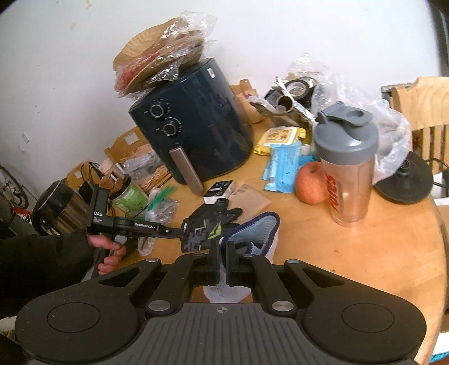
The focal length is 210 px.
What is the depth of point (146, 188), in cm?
66.8
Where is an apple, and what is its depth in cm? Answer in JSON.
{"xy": [310, 182], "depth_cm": 33.4}
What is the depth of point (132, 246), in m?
0.501
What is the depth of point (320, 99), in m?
0.376
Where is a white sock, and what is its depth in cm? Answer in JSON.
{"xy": [252, 233], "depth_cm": 15.4}
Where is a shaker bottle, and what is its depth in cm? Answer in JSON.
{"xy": [348, 168], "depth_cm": 21.2}
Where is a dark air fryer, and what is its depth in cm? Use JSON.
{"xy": [196, 134], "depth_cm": 45.9}
